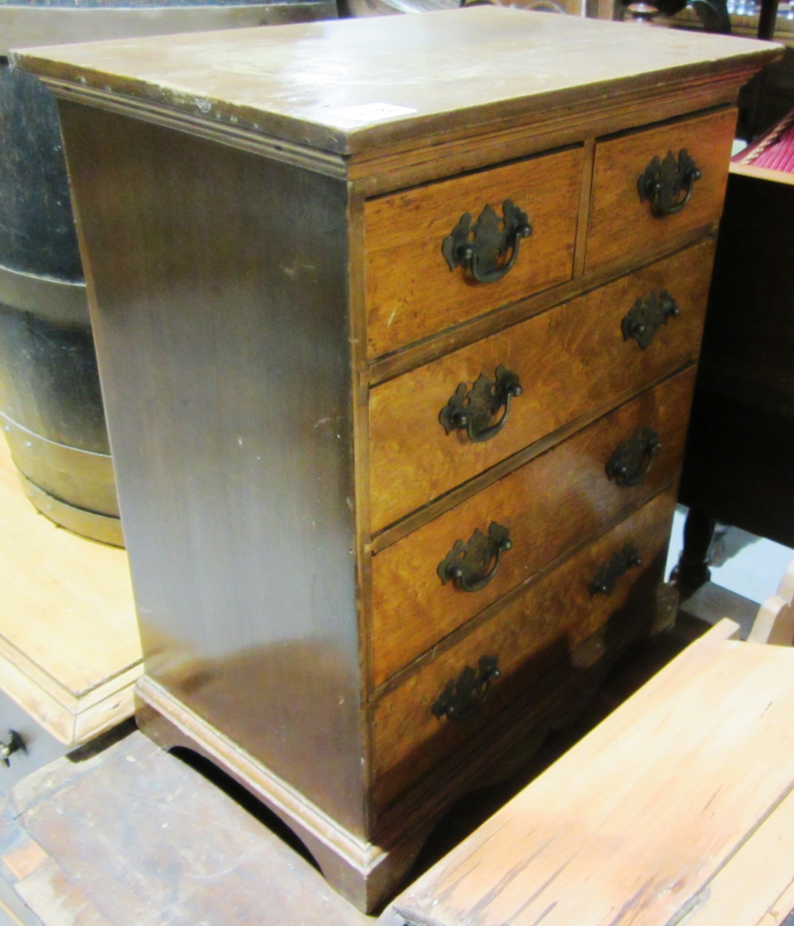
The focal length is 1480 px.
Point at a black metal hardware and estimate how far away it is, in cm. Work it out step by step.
Pixel: (487, 243)
Edge pixels: (449, 268), (525, 217)
Span in the image = √((525 - 449)² + (268 - 217)²) = 92 px
Actual span ≈ 7.2 cm
Distance from the camera = focal length × actual span / span in the image = 1480 × 7.2 / 92 = 115.8 cm
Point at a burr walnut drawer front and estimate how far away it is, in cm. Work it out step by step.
Pixel: (531, 382)
Edge pixels: (373, 471), (709, 277)
Span in the image = √((709 - 373)² + (471 - 277)²) = 388 px
Actual span ≈ 33.7 cm
Distance from the camera = focal length × actual span / span in the image = 1480 × 33.7 / 388 = 128.5 cm
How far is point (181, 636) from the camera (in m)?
1.446
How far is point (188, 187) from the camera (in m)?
1.172
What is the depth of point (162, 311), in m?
1.255
